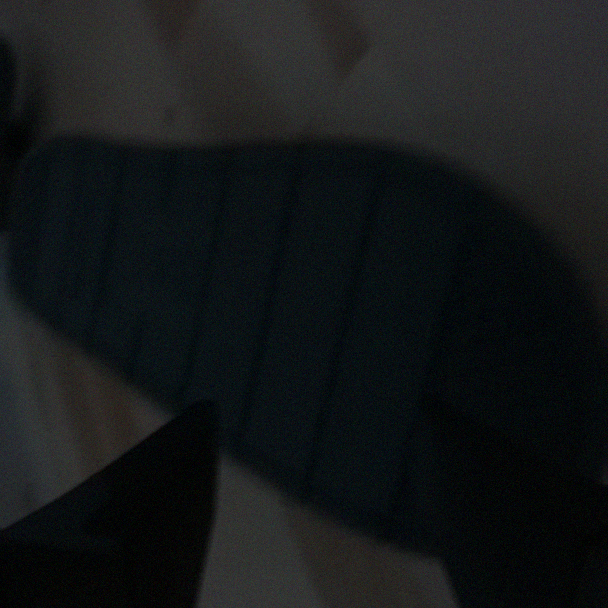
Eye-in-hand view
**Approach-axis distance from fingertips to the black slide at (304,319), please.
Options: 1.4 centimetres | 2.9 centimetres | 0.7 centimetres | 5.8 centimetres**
5.8 centimetres

